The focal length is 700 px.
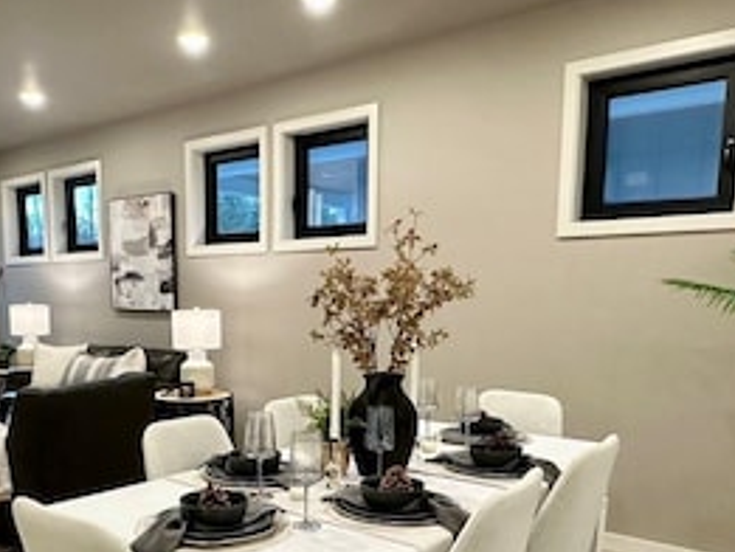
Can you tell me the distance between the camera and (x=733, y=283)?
337 centimetres

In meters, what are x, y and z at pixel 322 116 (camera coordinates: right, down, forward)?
(-0.33, -0.95, 4.66)

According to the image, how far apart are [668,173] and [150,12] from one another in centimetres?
268

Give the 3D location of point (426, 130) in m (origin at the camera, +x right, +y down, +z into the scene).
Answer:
(0.29, -0.76, 4.25)

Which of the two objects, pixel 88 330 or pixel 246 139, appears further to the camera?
pixel 88 330

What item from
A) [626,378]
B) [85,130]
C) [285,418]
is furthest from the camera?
[85,130]

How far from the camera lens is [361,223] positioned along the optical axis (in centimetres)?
461

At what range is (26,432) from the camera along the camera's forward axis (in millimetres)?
2903

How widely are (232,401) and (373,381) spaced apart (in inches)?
132

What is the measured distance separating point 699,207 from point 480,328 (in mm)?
1163

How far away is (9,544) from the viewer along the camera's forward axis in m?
3.35

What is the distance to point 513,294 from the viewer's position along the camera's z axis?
3.91 meters

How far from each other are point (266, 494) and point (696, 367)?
2.36 m

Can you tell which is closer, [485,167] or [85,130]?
[485,167]

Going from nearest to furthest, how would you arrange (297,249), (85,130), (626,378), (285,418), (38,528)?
1. (38,528)
2. (285,418)
3. (626,378)
4. (297,249)
5. (85,130)

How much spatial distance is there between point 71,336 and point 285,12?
4002 millimetres

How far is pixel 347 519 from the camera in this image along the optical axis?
172cm

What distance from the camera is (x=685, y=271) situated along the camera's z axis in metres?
3.47

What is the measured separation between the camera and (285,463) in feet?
6.94

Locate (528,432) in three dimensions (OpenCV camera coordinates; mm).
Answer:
(648, 680, 2939)

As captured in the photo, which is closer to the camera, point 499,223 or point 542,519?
point 542,519

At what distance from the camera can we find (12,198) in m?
7.04

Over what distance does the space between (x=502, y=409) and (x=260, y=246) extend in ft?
8.09
